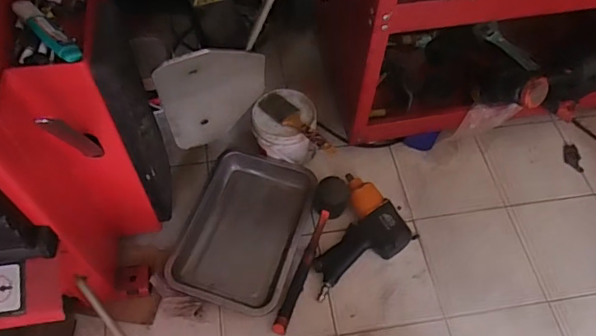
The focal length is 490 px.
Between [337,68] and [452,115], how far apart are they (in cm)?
26.2

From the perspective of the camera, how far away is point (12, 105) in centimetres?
54.6

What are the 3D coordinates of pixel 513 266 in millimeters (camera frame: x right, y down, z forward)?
(424, 194, 960)

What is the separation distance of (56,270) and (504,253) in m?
0.804

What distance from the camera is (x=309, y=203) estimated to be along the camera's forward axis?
966mm

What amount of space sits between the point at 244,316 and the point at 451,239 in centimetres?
44.0

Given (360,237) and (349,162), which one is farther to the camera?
(349,162)

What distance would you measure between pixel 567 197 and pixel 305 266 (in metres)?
0.603

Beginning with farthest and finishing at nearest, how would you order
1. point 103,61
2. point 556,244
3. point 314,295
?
1. point 556,244
2. point 314,295
3. point 103,61

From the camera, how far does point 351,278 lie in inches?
36.34

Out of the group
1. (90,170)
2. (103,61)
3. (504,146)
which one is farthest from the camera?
(504,146)

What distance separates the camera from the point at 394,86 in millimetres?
1086

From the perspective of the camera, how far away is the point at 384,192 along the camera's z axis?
1034mm

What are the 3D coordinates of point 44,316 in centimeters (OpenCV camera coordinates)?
(-32.7, 19.1, 62.7)

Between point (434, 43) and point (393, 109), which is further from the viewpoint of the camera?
point (434, 43)

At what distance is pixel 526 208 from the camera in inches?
41.04

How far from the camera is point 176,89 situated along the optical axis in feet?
2.335

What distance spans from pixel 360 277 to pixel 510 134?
1.697 ft

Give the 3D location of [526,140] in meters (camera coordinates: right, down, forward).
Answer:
(0.529, -0.064, 1.128)

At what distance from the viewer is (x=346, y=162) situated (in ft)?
3.526

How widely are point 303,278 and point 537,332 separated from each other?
0.441 m

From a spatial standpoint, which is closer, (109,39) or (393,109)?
(109,39)

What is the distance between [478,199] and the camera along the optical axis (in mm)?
1041
